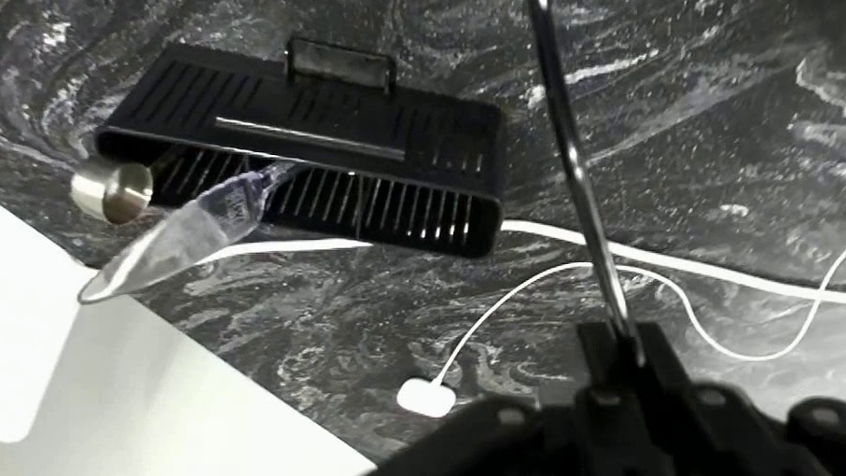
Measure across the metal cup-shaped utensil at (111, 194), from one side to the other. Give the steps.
Actual span: about 3.8 cm
Opposite edges: (106, 222), (118, 163)
Apparent span = sqrt((118 - 106)^2 + (222 - 163)^2) = 60 px
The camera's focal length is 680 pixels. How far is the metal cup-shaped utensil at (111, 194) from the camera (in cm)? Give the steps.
Depth = focal length * actual span / apparent span = 680 * 3.8 / 60 = 43.1 cm
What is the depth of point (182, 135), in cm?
42.3
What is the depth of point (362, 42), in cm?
49.3
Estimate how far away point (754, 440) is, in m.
0.109
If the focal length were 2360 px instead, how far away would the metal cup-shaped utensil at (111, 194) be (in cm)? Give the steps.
Depth = focal length * actual span / apparent span = 2360 * 3.8 / 60 = 149.5 cm
